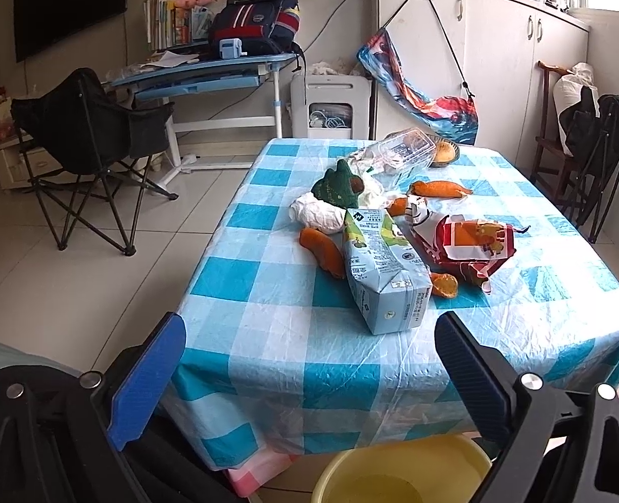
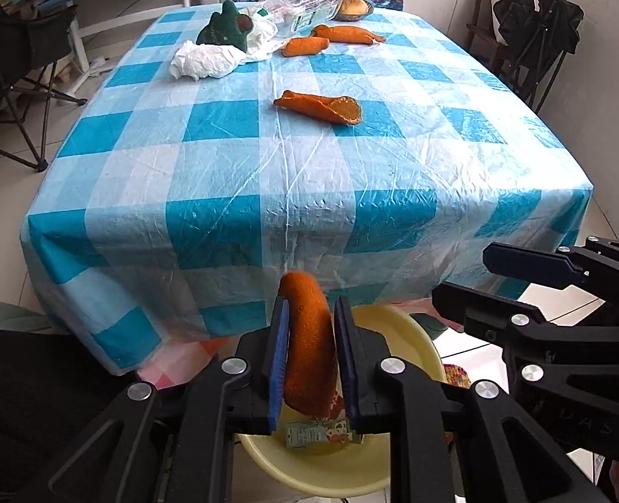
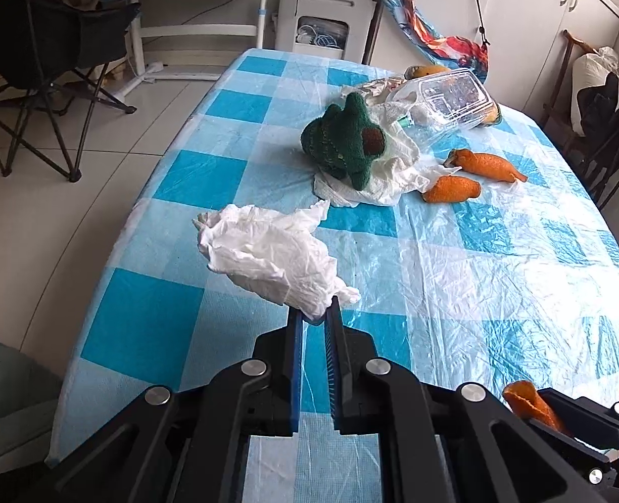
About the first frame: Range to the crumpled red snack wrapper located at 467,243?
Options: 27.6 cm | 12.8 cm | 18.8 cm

27.6 cm

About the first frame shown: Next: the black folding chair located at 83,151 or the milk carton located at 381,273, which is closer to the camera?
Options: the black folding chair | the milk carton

the milk carton

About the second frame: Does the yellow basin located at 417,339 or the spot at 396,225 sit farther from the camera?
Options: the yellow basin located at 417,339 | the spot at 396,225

the yellow basin located at 417,339

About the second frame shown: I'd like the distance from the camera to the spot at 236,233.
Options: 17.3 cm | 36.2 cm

17.3 cm

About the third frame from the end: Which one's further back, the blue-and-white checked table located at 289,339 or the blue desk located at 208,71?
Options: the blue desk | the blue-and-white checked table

the blue desk

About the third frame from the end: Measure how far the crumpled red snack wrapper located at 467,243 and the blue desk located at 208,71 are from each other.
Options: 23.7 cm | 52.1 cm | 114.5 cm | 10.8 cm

114.5 cm

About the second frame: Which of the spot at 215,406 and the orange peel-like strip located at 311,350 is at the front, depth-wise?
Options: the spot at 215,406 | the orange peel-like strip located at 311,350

the spot at 215,406

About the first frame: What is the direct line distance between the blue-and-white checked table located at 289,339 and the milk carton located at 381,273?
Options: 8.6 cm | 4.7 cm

8.6 cm

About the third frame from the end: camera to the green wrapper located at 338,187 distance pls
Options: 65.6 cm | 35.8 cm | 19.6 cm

35.8 cm

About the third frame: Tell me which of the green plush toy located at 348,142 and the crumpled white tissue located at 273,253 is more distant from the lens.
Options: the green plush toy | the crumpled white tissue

the green plush toy

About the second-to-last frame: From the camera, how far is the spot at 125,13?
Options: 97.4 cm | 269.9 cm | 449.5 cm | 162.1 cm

97.4 cm

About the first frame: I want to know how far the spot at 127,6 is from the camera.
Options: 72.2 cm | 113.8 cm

113.8 cm

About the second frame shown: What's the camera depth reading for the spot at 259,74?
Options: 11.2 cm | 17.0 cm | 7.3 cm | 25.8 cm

25.8 cm

